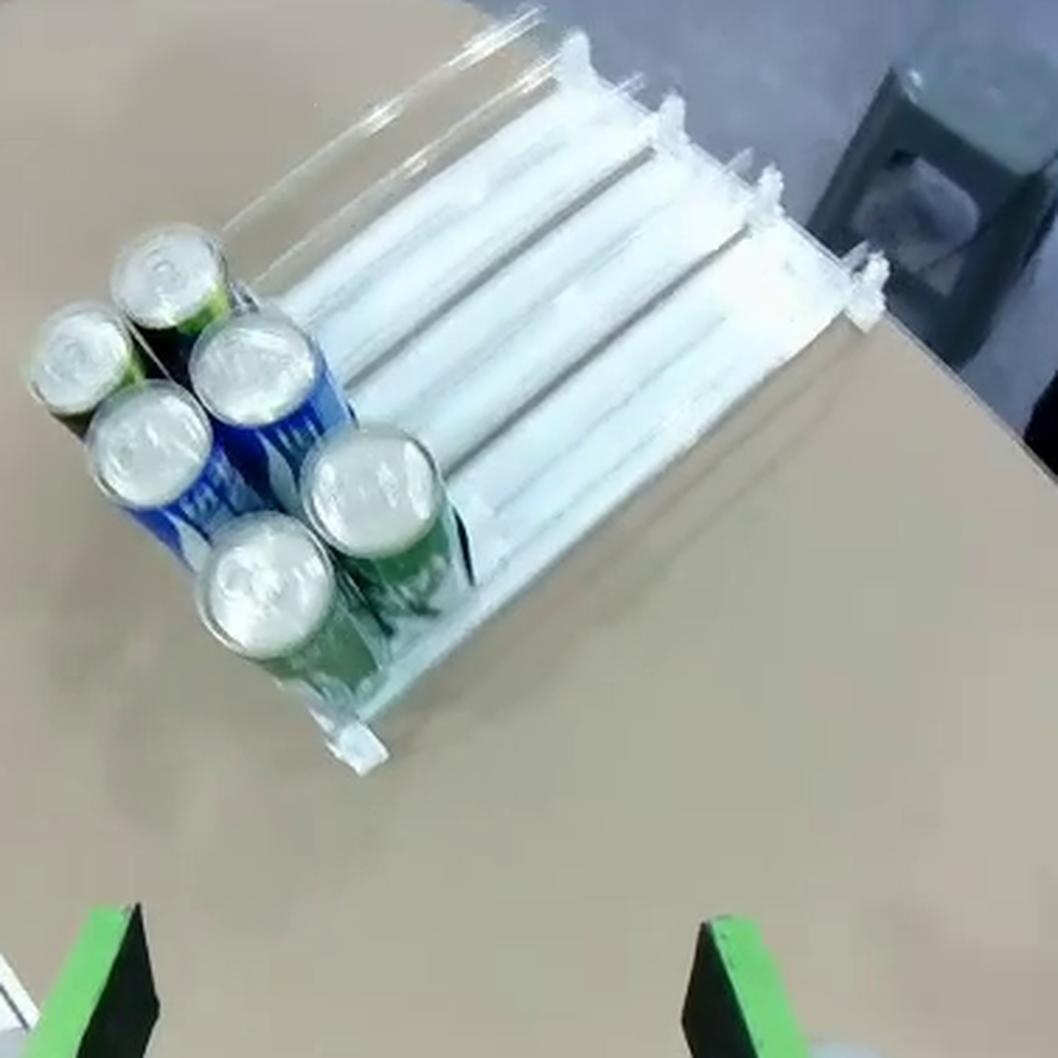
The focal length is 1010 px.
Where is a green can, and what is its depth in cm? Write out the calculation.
Location: (276, 601)
Opposite edges: (246, 659), (335, 569)
Apparent size = sqrt((335 - 246)^2 + (659 - 569)^2) = 127 px
Actual size ≈ 4.6 cm
Distance from the camera = focal length * actual size / apparent size = 1010 * 4.6 / 127 = 36.6 cm
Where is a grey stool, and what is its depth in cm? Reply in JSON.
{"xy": [980, 110], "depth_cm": 101.9}
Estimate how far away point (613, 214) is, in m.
0.529
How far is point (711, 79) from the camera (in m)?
1.534
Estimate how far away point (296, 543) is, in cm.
37.3
